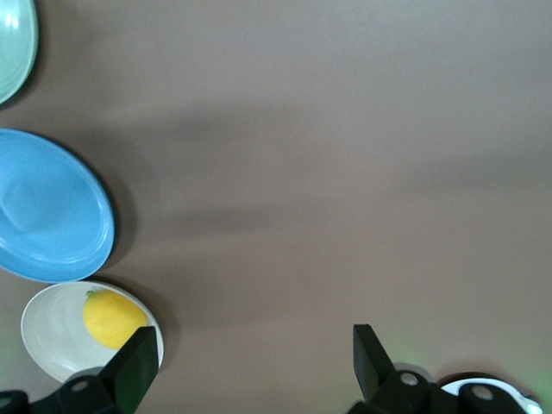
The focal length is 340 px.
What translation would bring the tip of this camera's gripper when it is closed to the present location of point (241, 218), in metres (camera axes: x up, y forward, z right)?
(0.048, 0.233, -0.033)

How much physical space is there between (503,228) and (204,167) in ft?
1.138

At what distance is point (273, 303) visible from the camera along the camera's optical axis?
0.447m

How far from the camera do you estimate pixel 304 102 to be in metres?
0.334

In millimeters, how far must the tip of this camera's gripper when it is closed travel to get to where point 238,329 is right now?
329

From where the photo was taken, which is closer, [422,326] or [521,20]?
[521,20]

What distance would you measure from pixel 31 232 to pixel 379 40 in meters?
0.459

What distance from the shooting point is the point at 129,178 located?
1.257 ft

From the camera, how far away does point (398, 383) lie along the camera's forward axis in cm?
10.2

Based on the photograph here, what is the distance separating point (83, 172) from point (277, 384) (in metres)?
0.407

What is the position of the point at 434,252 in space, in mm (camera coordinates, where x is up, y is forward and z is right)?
(-53, 399, 187)

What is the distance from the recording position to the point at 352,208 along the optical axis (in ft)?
1.250

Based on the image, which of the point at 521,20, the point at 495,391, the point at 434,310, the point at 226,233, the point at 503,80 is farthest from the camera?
the point at 434,310

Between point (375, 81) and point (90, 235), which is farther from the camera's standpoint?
point (90, 235)

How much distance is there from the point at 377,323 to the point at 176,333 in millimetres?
285

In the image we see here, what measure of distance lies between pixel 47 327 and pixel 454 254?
1.822ft

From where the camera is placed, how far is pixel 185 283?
44.2 cm

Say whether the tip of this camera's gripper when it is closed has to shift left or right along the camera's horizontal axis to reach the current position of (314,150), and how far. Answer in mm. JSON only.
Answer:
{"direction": "right", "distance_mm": 49}

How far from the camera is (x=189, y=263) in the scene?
429mm

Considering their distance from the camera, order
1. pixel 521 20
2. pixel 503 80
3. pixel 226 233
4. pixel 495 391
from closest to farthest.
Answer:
pixel 495 391 < pixel 521 20 < pixel 503 80 < pixel 226 233

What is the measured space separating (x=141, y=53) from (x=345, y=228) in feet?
0.931

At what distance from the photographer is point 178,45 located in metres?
0.319

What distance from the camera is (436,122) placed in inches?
13.18

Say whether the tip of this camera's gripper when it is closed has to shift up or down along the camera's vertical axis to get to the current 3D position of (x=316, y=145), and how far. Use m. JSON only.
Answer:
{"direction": "up", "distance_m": 0.126}

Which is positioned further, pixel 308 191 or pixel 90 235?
pixel 90 235

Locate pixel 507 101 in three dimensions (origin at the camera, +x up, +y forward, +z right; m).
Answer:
(0.104, 0.322, 0.223)

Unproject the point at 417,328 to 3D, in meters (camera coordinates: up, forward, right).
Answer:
(-0.163, 0.450, 0.189)
